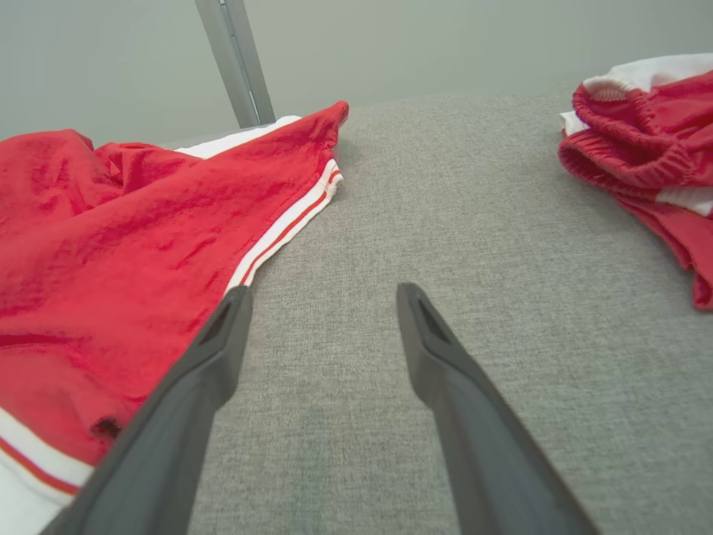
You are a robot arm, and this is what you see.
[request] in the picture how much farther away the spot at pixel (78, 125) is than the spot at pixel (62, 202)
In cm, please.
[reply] 41.1 cm
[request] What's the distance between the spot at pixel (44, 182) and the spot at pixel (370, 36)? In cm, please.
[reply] 55.0 cm
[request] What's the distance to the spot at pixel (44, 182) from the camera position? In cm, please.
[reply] 24.6 cm
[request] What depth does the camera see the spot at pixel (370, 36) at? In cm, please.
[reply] 61.0 cm
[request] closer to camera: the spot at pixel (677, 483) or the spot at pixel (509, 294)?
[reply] The spot at pixel (677, 483)
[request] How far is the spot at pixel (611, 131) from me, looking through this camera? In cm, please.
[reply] 18.6 cm
